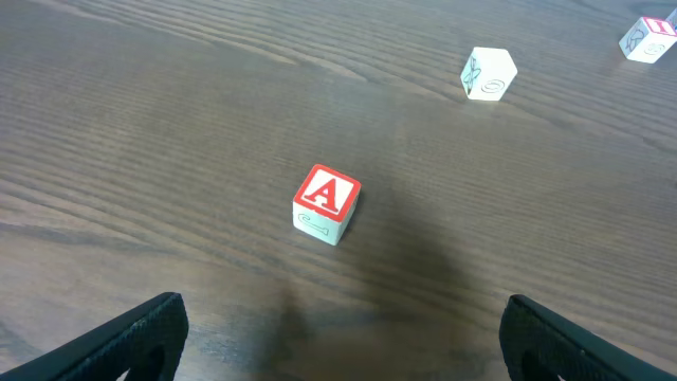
up/down move to align with the pale cube at (650, 37) (tool frame) (cm; positive means up) = 6
the pale cube at (650, 37) lateral offset from jaws (cm; positive means right) = 30
the pale cube at (650, 37) depth along approach from the gripper tips (cm) = 30
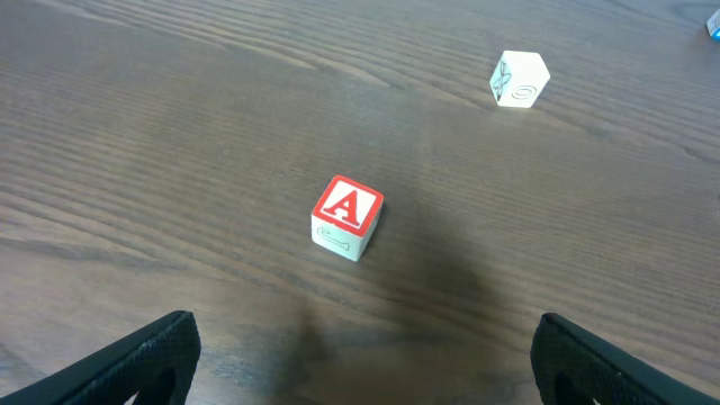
the cube at (345, 213) depth along approach from the gripper tips (cm) = 10
